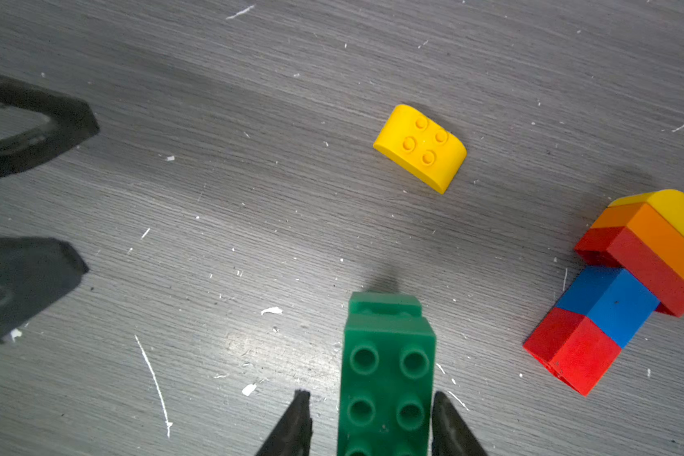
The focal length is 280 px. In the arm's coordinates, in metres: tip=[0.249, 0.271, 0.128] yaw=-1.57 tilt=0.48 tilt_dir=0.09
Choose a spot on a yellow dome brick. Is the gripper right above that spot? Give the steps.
Yellow dome brick: pixel (419, 146)
Where the gripper would land: (378, 404)
Gap right in the image ≈ 0.022 m
Gap up in the image ≈ 0.116 m
Image right, in the arm's axes = (cos(yaw), sin(yaw)) = (cos(-1.57), sin(-1.57)) = (0.001, -1.000)
Image up, in the arm's axes = (-sin(yaw), cos(yaw)) = (1.000, 0.001)
Move = gap right · image right + gap up · image up = 0.022 · (0.001, -1.000) + 0.116 · (1.000, 0.001) = (0.116, -0.022) m
Goal = tip + move = (0.249, 0.271) + (0.116, -0.022) = (0.365, 0.249) m
Length of the move = √(0.116² + (-0.022)²) = 0.118 m
Lined up (within 0.02 m)? 0.118 ≥ 0.02, so no
